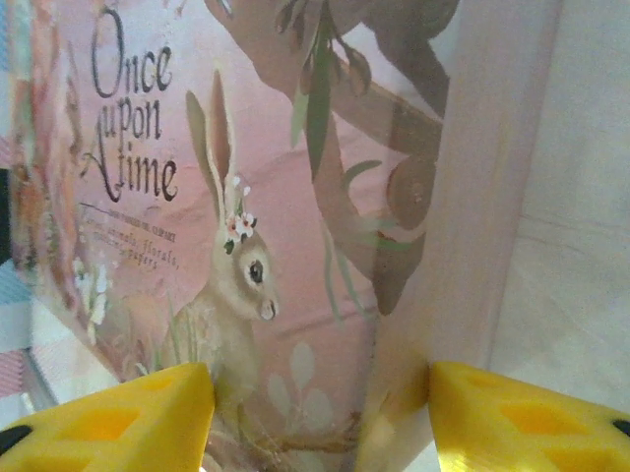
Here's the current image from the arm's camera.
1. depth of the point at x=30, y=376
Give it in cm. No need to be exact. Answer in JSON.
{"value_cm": 62}
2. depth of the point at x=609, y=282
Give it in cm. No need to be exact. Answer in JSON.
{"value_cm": 11}
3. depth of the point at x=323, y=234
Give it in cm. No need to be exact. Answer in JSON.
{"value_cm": 7}
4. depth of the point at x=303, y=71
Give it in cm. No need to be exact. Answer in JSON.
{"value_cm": 7}
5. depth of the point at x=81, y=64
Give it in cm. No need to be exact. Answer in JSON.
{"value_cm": 13}
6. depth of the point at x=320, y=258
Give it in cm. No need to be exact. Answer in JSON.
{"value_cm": 7}
